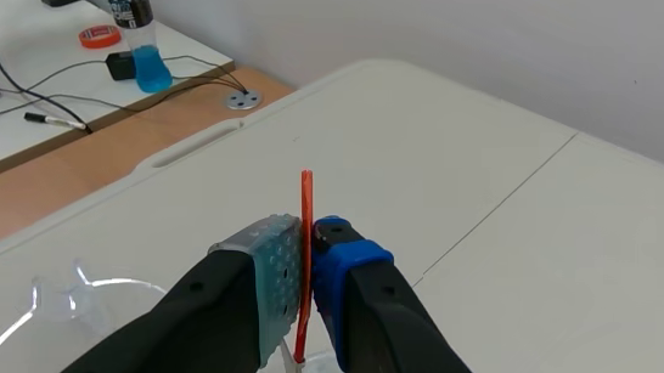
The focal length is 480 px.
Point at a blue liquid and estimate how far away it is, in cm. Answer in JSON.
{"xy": [152, 74], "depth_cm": 95.0}
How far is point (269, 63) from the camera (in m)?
0.997
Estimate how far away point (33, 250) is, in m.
0.376
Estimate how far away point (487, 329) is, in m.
0.326
